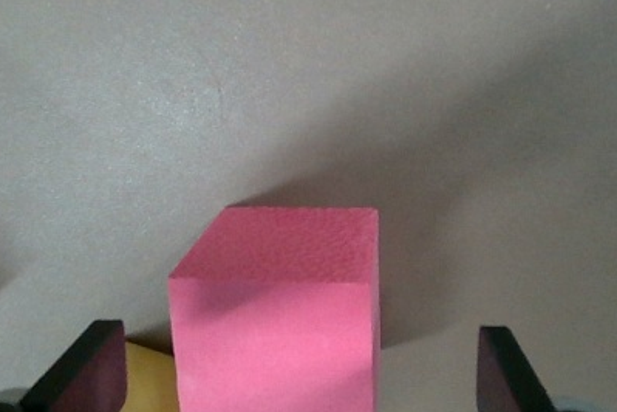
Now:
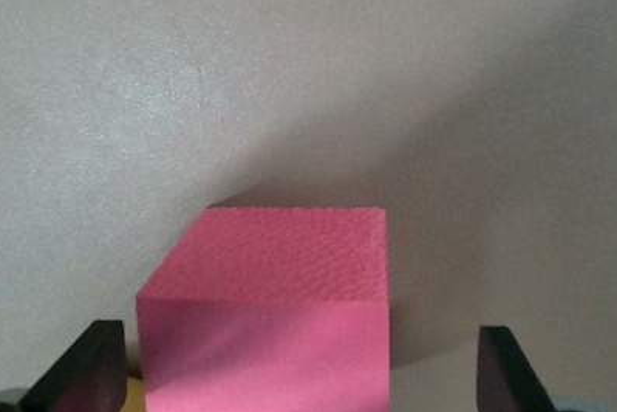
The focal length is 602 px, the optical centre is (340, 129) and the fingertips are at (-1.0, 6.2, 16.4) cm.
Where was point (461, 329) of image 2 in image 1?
[446, 314]
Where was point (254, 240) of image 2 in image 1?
[264, 234]
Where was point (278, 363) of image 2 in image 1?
[282, 334]
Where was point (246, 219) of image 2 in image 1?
[259, 216]
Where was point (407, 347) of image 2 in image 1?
[397, 329]
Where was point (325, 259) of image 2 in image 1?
[322, 249]
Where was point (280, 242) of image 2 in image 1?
[286, 236]
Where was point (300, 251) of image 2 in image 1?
[302, 243]
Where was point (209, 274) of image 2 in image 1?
[226, 262]
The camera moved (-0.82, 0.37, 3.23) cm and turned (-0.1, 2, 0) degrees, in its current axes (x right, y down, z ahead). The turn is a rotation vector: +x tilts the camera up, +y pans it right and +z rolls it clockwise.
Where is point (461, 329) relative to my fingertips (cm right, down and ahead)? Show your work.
Match in image 1: (446, 314)
Lens distortion: small
Without the rotation = (446, 314) rotated by (0.1, -2, 0) degrees = (424, 312)
Shift in x = 424 − 461 = -37 px
Pixels from centre = 424 − 340 = 84 px
Depth = (focal length × move right − pixels from centre × move ahead) ÷ shift = (602 × (-0.82) − 84 × 3.23) ÷ (-37) = (-493.64 − 271.32) ÷ (-37) = -764.96 ÷ (-37) = 20.7 cm
Right of the camera = (x − centre x) × depth ÷ focal length = (461 − 340) × 20.7 ÷ 602 = 4.2 cm
Down from the camera = (y − centre y) × depth ÷ focal length = (329 − 129) × 20.7 ÷ 602 = 6.9 cm
Offset = (right, down, depth) − fingertips = (4.2, 6.9, 20.7) − (-1.0, 6.2, 16.4) = (5.2, 0.7, 4.3) cm
Would the fingertips close on that exact spot? no
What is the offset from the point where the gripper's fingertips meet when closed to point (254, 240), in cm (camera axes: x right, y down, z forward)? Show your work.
Match in image 1: (264, 234)
Lens distortion: small, but there's too little parallax to triangulate reliably
Depth ≈ 16.8 cm
Right of the camera = (x − centre x) × depth ÷ focal length = (254 − 340) × 16.8 ÷ 602 = -2.4 cm
Down from the camera = (y − centre y) × depth ÷ focal length = (240 − 129) × 16.8 ÷ 602 = 3.1 cm
Offset = (right, down, depth) − fingertips = (-2.4, 3.1, 16.8) − (-1.0, 6.2, 16.4) = (-1.4, -3.1, 0.4) cm
Would the fingertips close on that exact spot? no
